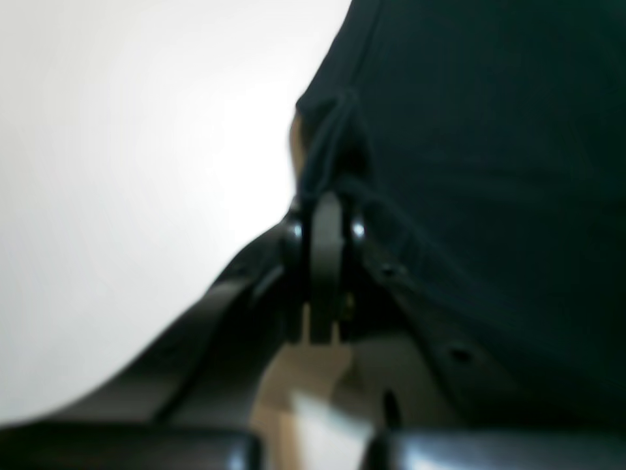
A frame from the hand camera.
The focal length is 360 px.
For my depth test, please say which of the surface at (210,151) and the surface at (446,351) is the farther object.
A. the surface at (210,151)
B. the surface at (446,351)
A.
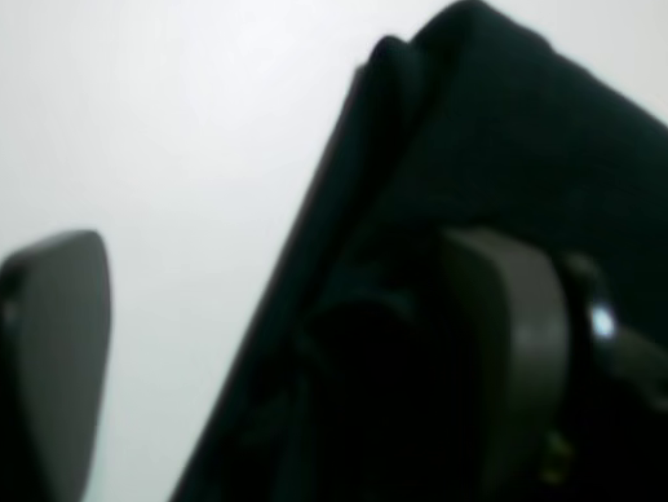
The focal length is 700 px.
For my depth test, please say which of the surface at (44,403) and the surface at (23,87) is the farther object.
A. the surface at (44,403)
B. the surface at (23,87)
B.
